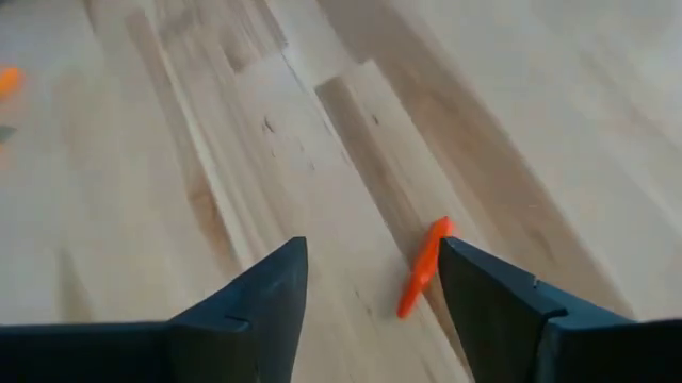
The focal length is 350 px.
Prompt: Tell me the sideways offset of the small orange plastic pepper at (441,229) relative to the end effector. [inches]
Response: Right: 1.6 inches.

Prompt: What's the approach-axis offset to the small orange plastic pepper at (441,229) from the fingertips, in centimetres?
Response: Approx. 7.6 centimetres.

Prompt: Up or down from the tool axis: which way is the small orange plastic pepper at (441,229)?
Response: Down.

